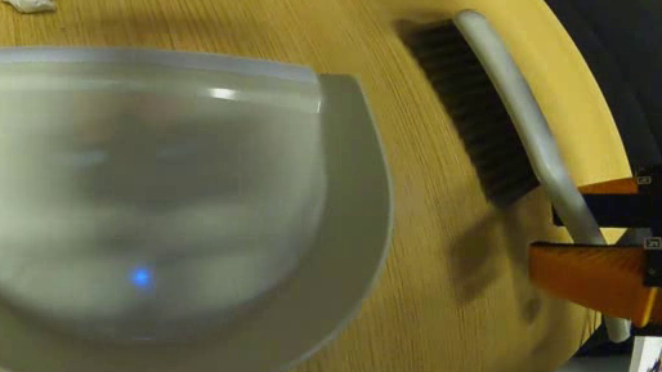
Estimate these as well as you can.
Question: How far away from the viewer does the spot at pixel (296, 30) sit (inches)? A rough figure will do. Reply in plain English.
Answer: Close to 10 in.

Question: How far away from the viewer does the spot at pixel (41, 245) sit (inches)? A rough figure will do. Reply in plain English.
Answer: Close to 5 in.

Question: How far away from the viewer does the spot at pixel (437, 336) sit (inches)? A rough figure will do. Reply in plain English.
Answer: Close to 9 in.

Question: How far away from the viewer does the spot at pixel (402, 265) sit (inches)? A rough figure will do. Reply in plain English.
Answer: Close to 9 in.

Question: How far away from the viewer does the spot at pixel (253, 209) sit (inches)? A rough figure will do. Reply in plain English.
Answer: Close to 7 in.

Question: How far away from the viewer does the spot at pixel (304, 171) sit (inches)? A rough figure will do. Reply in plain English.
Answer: Close to 7 in.

